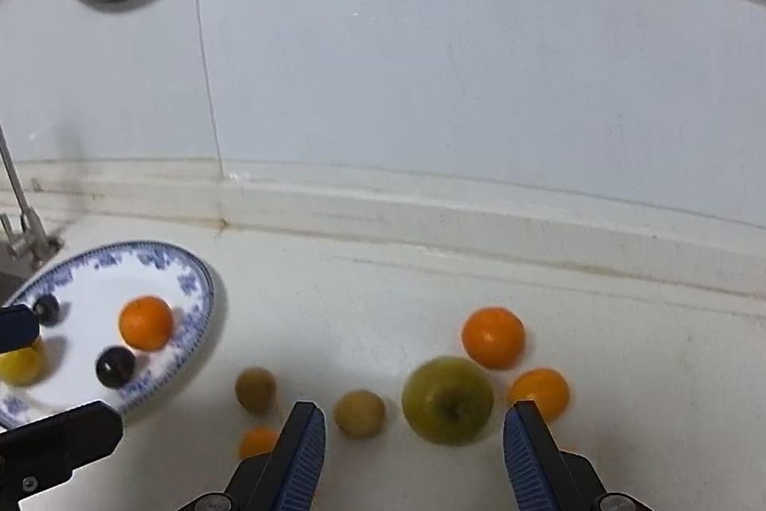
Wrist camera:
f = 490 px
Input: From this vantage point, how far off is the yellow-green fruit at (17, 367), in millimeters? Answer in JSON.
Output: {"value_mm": 256}
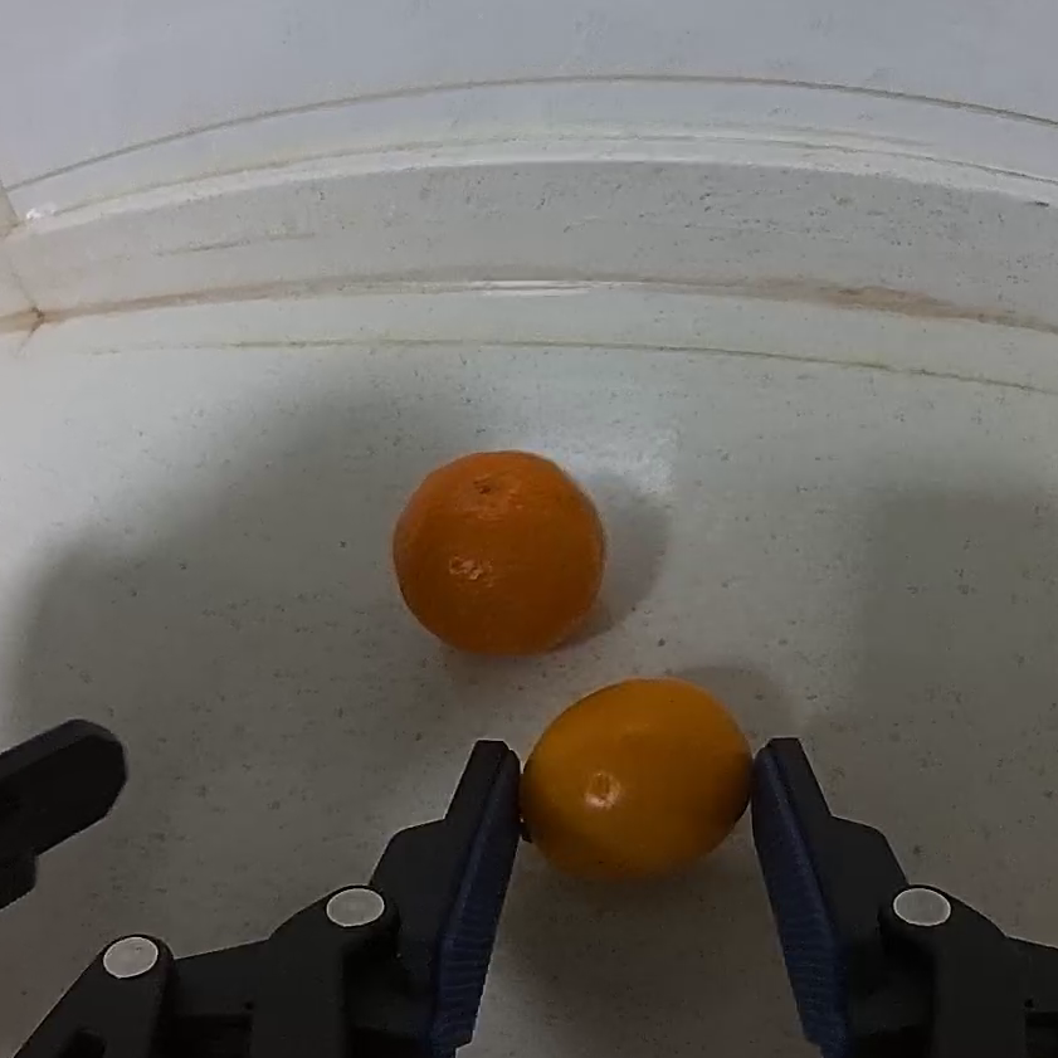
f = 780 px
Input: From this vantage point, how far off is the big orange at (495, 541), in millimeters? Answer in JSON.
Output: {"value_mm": 133}
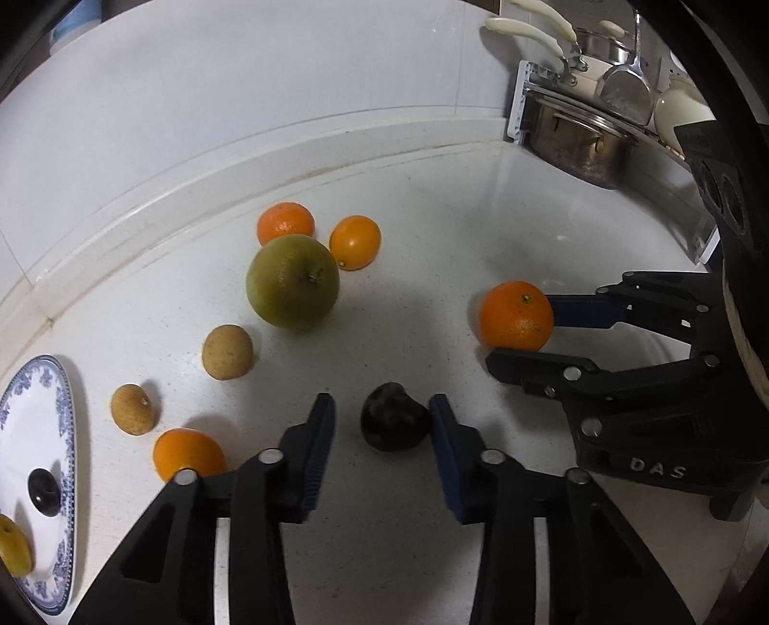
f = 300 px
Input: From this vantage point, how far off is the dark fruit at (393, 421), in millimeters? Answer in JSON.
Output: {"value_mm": 106}
